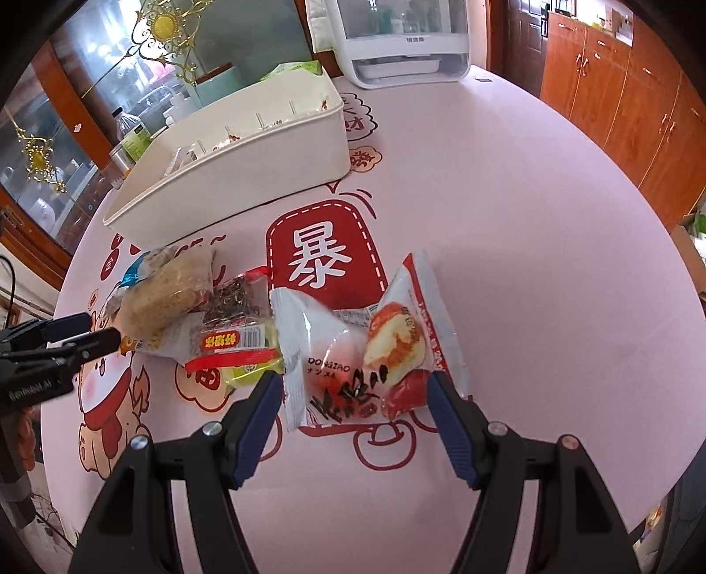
camera to the spot at pixel [475, 464] distance pls
(A) 110 mm
(B) 63 mm
(B) 63 mm
If I'm looking through this camera, how far away is the spot at pixel [500, 153]?
(A) 751 mm
(B) 144 mm
(C) 250 mm
(D) 434 mm
(C) 250 mm
Is the spot at pixel [449, 468] or the spot at pixel [442, 122] the nearer one?
(A) the spot at pixel [442, 122]
(B) the spot at pixel [449, 468]
(B) the spot at pixel [449, 468]
Which is farther from the spot the photo was taken from, the spot at pixel [356, 88] or the spot at pixel [210, 426]?
(A) the spot at pixel [356, 88]
(B) the spot at pixel [210, 426]
(A) the spot at pixel [356, 88]
